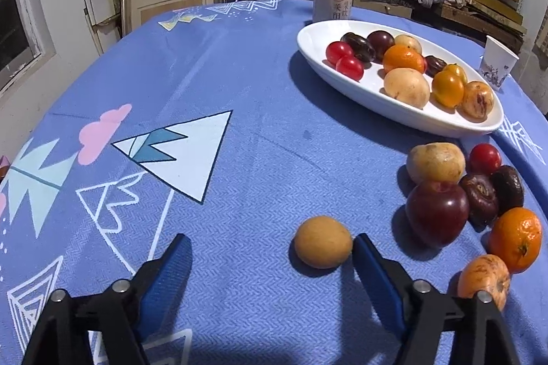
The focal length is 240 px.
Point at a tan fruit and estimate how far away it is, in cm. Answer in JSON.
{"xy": [323, 247], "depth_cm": 10.6}
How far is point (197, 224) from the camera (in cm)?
13.6
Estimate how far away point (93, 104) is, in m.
0.223
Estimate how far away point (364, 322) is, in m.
0.099
